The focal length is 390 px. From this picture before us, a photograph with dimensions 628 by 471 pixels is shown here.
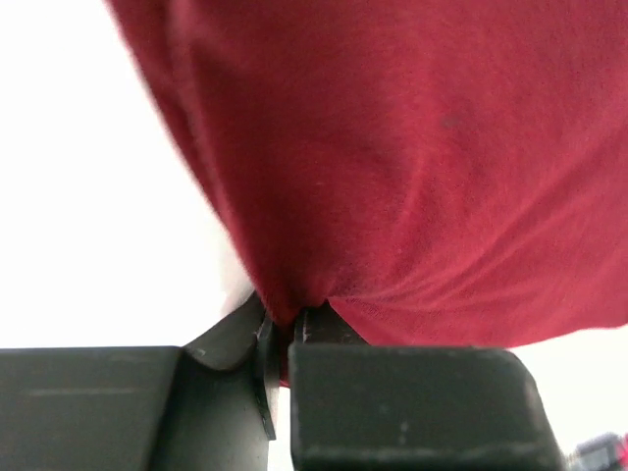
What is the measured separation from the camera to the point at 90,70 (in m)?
0.095

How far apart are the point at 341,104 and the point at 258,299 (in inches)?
2.35

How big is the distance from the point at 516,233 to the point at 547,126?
0.146 feet

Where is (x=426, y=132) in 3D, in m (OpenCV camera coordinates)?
(0.036, -0.032, 0.114)

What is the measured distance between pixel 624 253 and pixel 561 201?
7.9cm

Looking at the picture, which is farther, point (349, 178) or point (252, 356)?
point (349, 178)

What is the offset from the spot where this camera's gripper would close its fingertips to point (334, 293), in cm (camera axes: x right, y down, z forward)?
(1.5, 0.2, -1.9)

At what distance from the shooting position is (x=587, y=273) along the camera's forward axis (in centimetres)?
19.5

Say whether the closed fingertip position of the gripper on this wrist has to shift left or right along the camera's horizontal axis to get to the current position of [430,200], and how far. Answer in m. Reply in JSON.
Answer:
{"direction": "right", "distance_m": 0.045}

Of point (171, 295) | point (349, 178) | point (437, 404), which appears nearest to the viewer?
point (437, 404)

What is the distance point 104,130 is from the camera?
0.106 meters

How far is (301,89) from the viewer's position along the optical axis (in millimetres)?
102

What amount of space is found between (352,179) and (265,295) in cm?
4.3

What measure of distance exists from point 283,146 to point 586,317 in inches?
8.96

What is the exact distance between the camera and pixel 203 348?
77 millimetres

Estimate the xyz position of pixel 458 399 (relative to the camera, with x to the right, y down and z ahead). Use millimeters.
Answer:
(12, 13, 31)

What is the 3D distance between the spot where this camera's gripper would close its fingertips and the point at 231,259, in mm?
26

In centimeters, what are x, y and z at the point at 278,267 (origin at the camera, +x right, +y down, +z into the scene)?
(-0.9, 0.9, 12.1)

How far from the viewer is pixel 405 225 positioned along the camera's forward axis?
0.411 feet

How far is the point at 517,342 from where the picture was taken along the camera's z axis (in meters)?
0.219

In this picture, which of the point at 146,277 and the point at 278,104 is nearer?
the point at 278,104

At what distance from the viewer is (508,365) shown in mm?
33

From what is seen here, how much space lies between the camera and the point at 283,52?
0.314 ft

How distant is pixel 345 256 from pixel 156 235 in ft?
0.218

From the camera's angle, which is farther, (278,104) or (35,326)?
(35,326)

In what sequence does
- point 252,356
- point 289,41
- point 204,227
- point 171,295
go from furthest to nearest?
point 171,295, point 204,227, point 289,41, point 252,356

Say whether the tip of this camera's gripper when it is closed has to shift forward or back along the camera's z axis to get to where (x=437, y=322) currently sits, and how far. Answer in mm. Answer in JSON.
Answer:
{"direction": "forward", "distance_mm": 25}
